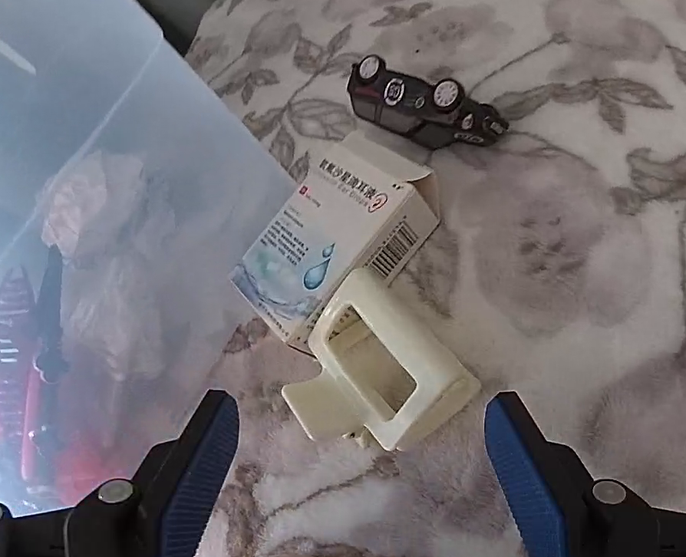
Camera-wise, the surface at column 668, row 386 or the surface at column 258, row 446, which is closer?
The surface at column 668, row 386.
Compute the depth of the surface at column 475, row 159 in camera coordinates. Answer in cm. A rough figure will do.
Around 18 cm.
So how far away from us is the surface at column 471, row 192 in this picture (cm)? A rough figure will do.
Around 17 cm.
the depth at the surface at column 286, row 546 (cm)? A rough figure will do.
Around 15 cm.
The surface at column 357, row 536: less than 10 cm from camera?
No.
